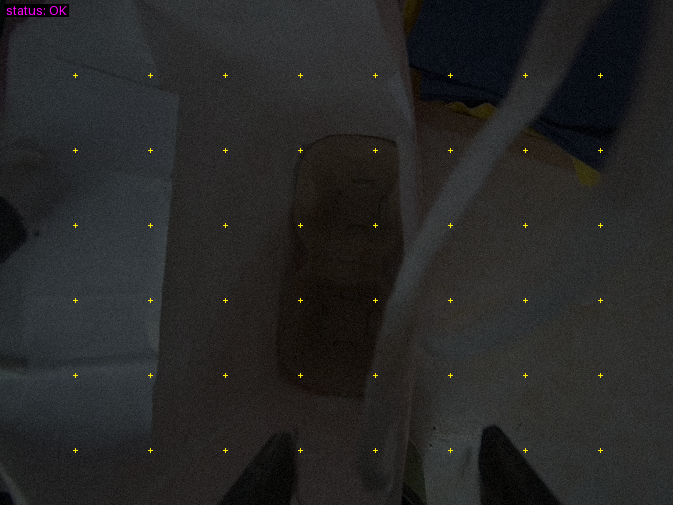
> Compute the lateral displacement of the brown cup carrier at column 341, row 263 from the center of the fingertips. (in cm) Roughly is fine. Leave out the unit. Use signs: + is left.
+4
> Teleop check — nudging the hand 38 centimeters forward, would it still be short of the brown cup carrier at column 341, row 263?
Nope.
